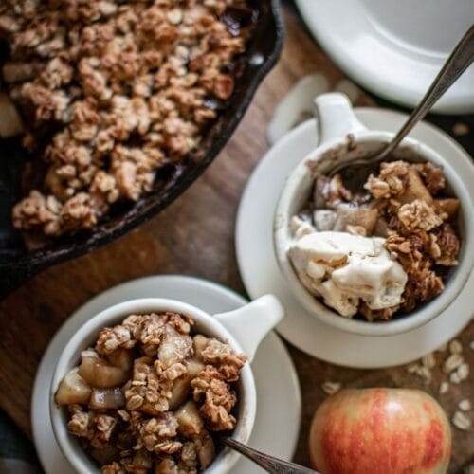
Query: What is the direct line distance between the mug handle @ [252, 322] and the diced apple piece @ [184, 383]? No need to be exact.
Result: 2 in
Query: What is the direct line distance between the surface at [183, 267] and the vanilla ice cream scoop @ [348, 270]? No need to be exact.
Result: 5 in
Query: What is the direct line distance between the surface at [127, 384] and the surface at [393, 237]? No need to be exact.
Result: 6 in
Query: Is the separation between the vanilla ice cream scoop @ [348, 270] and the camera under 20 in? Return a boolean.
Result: False
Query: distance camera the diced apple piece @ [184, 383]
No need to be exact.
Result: 28 in
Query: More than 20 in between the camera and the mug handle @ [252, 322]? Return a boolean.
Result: True
